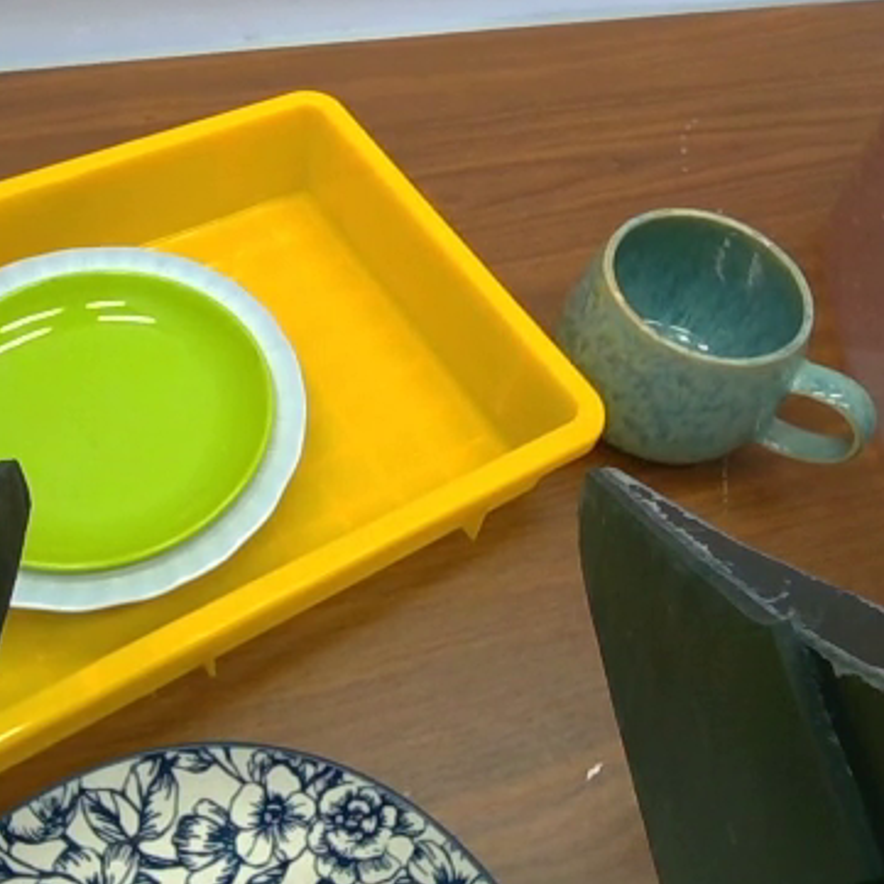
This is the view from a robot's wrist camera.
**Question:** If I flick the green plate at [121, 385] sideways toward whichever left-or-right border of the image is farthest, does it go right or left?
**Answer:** right

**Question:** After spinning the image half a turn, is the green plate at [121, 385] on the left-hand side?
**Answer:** no

